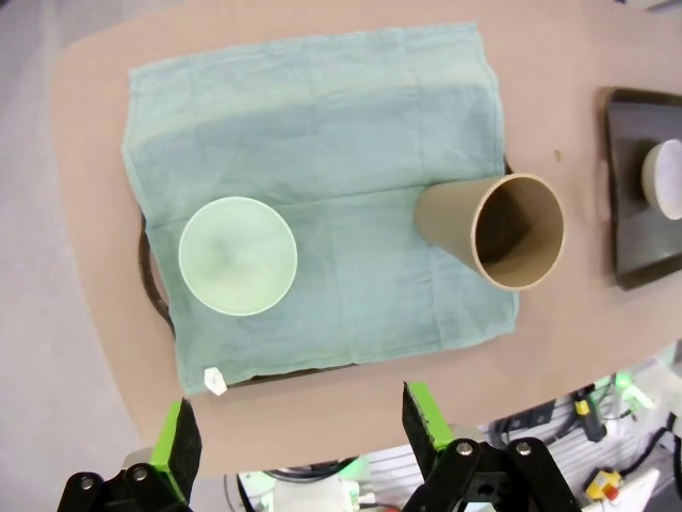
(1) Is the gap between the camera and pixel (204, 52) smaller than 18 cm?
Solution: No
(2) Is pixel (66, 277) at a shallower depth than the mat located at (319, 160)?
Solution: No
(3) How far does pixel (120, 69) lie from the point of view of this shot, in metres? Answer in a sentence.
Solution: The camera sees pixel (120, 69) at a depth of 0.355 m.
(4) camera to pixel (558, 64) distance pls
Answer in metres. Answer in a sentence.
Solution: Pixel (558, 64) sits 0.392 m from the camera.
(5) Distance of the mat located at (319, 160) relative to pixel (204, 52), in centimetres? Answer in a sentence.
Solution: Taking depth into account, pixel (204, 52) and the mat located at (319, 160) are 17.8 cm apart.
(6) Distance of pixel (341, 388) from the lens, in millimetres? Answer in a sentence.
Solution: Pixel (341, 388) lies at roughly 460 mm from the camera.
